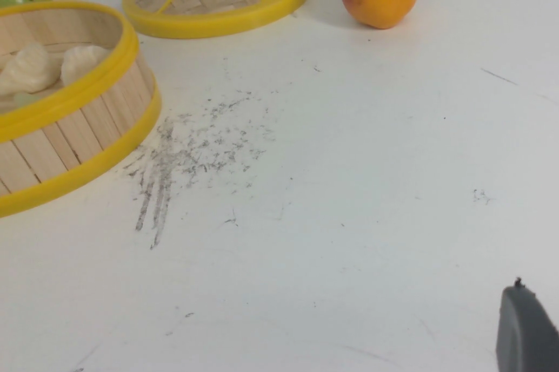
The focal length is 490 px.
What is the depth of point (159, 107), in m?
0.417
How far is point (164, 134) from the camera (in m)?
0.399
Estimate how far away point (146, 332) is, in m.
0.266
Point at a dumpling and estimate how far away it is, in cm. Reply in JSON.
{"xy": [30, 74], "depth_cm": 42.2}
